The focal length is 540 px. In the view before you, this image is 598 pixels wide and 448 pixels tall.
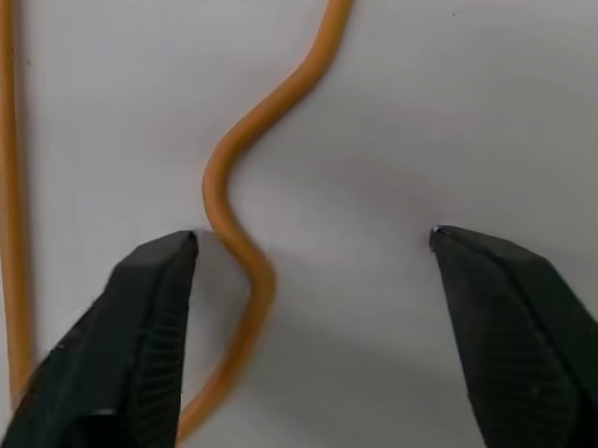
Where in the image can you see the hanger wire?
(241, 143)

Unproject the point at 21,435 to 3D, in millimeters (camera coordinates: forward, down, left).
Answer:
(59, 24, 31)

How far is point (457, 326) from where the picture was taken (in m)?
0.096

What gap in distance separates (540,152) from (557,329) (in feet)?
0.151

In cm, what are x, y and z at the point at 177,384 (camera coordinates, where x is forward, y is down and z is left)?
(8.2, 2.5, 1.9)

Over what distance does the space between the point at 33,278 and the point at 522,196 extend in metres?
0.099

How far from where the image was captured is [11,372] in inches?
4.25

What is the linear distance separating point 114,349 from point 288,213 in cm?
4.8

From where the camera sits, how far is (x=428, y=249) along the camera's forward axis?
0.106 metres

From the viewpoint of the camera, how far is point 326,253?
0.346 ft

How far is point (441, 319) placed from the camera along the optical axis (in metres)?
0.105

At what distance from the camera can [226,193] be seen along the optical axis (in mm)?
105

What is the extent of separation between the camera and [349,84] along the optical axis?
0.103m

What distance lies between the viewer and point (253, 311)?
0.104 metres

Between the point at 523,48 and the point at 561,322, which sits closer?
the point at 561,322

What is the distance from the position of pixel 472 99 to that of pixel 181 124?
0.057 meters
